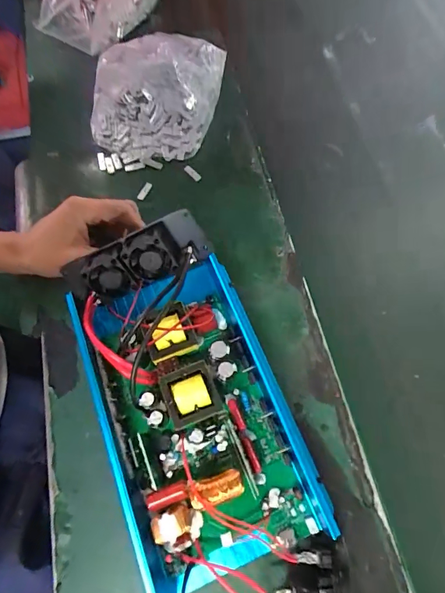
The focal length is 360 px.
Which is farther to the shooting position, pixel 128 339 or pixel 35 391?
pixel 35 391

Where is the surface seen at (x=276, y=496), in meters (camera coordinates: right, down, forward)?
(0.045, 0.166, 0.303)

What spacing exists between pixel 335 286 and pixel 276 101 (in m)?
0.474

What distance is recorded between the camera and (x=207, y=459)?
0.320m

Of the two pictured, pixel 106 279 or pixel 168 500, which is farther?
pixel 106 279

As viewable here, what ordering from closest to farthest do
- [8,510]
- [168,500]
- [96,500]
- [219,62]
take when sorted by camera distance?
[168,500], [96,500], [8,510], [219,62]

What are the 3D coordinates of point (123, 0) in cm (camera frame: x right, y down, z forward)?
(-13.3, -40.0, 49.3)

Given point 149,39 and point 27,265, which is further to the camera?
point 149,39

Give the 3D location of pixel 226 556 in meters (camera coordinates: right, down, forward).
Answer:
(0.004, 0.210, 0.294)

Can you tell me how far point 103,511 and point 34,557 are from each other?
0.455ft

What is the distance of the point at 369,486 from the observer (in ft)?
1.087

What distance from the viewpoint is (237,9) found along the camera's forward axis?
505 millimetres

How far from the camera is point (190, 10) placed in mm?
563

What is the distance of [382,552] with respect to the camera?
31.0 centimetres

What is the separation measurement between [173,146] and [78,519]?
0.410m

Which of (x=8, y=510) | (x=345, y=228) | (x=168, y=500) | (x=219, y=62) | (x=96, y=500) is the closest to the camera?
(x=168, y=500)

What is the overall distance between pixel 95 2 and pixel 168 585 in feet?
2.168

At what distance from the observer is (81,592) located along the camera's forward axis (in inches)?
11.83

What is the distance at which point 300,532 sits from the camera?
29.8 centimetres

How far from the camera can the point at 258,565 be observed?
0.995 ft

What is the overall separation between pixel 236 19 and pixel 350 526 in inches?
25.96

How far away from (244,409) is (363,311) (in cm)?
73.1

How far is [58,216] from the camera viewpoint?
0.354m
